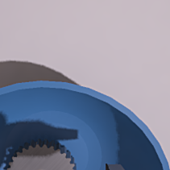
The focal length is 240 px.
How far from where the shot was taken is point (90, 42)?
15.1cm

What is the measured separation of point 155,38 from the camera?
0.15 metres

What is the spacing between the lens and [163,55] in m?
0.16

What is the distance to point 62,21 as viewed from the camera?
0.15m

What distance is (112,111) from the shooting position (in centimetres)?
13.1

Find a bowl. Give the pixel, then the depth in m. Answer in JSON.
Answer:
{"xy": [63, 125], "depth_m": 0.159}

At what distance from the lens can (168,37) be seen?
0.506 feet

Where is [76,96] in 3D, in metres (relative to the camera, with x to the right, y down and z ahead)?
(-0.005, 0.006, 0.133)

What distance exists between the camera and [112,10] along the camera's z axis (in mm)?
148

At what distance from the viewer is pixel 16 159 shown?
0.15 metres
